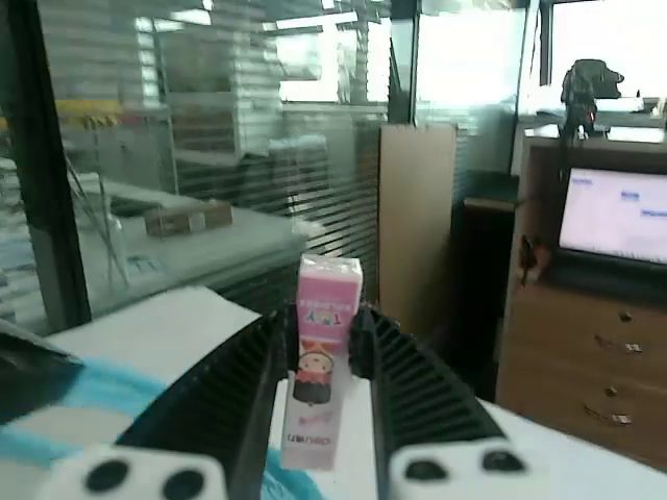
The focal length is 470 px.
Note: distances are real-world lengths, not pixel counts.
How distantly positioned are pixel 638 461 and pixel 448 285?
2.330 ft

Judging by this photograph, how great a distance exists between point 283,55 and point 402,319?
2.603 feet

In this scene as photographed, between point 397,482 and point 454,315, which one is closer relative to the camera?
point 397,482

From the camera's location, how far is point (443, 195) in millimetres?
1463

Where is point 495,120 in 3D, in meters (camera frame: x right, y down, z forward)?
(0.575, -0.491, 1.777)

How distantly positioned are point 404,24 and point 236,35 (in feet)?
1.82

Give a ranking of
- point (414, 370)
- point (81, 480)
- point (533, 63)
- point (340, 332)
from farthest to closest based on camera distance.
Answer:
point (533, 63) → point (340, 332) → point (414, 370) → point (81, 480)

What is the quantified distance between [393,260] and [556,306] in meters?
0.42

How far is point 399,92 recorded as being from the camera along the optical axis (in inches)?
48.20

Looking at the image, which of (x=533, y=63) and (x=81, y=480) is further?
(x=533, y=63)

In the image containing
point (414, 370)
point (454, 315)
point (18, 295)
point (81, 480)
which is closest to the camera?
point (81, 480)

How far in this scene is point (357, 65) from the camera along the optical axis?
107.7 cm

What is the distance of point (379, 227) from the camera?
3.953 ft

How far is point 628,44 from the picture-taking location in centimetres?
186.0

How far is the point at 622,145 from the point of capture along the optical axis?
993 millimetres

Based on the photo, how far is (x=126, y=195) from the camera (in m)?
0.71

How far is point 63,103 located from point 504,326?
1049mm

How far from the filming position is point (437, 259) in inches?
58.95

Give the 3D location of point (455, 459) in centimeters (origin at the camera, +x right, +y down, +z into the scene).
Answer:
(1.8, 3.4, 7.6)

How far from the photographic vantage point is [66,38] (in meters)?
0.60

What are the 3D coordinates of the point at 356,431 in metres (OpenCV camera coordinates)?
(0.014, 0.180, 0.466)

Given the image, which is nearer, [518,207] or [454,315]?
[518,207]

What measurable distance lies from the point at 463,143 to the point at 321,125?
714mm
